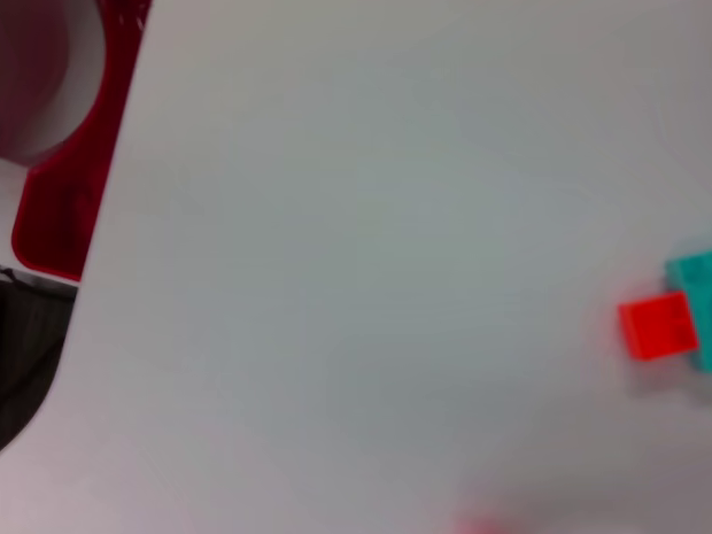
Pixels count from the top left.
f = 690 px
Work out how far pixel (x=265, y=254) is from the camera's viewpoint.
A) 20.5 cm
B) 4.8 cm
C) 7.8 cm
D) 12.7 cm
A
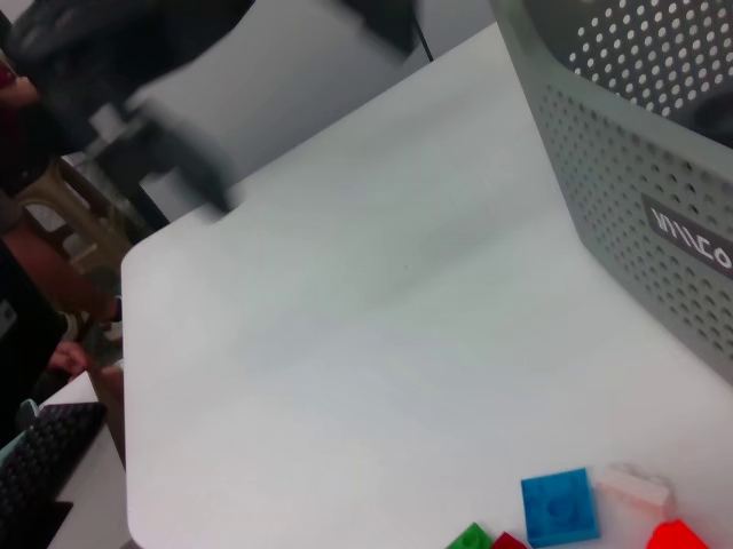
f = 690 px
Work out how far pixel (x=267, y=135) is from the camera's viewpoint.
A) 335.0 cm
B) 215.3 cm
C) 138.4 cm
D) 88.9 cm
D
